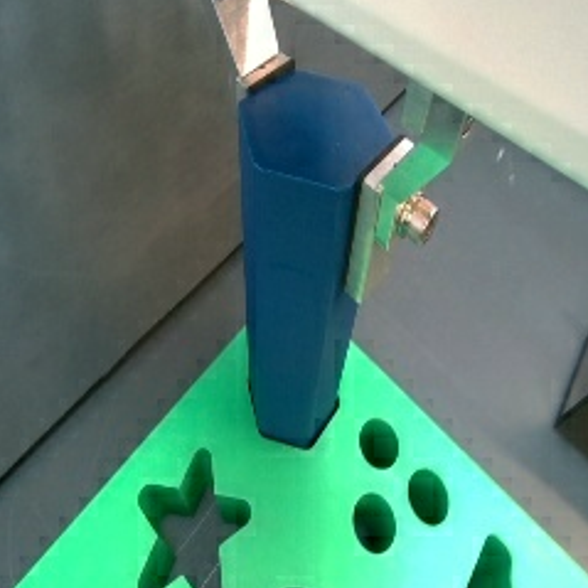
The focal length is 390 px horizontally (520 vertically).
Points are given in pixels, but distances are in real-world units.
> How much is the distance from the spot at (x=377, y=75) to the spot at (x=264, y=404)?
Just about 35.5cm.
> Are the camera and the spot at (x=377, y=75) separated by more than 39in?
no
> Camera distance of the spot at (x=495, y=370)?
29.5cm or so.
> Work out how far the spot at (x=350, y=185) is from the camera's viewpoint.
10.7cm, roughly.
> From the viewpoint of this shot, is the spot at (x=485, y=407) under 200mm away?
no
